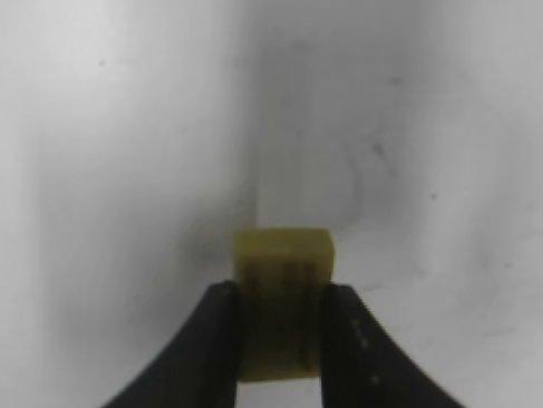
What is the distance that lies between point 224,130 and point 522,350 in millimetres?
125

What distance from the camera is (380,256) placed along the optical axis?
0.17 m

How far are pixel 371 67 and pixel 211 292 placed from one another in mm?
72

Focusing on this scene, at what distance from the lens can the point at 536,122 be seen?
0.15 meters

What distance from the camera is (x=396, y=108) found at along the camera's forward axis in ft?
0.49

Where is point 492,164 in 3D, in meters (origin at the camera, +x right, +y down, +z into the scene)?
(0.063, -0.011, 0.158)

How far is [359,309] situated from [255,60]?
0.226 ft

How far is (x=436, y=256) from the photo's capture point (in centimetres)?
16.9

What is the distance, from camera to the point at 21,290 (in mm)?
159

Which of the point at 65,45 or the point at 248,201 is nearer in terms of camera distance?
the point at 65,45

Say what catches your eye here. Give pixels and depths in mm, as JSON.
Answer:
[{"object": "small pale yellow eraser", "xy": [284, 300], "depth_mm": 122}]

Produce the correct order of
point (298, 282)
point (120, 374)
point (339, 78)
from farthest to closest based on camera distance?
point (120, 374) > point (339, 78) > point (298, 282)

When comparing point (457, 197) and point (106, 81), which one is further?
point (457, 197)

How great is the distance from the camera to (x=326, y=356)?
111 millimetres

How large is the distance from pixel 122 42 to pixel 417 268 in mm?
107

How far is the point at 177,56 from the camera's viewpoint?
136 mm

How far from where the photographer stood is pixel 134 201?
0.15 metres

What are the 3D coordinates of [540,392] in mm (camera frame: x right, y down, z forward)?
(93, 65, 196)
